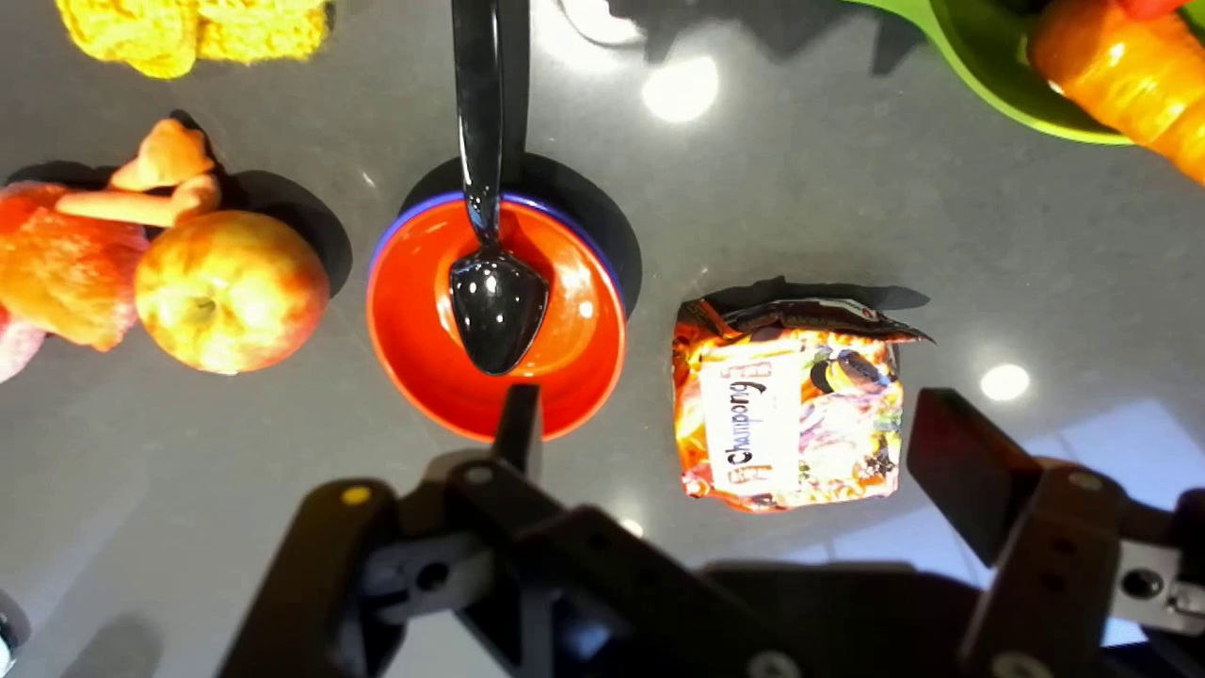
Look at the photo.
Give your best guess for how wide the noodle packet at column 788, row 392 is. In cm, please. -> 12.7 centimeters
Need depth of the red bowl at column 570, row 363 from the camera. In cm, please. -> 40.4 centimeters
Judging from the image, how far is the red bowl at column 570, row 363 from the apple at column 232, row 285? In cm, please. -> 17.9 centimeters
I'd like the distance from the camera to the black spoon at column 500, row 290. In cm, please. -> 36.7 centimeters
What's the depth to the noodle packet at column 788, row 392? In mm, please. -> 384 millimeters
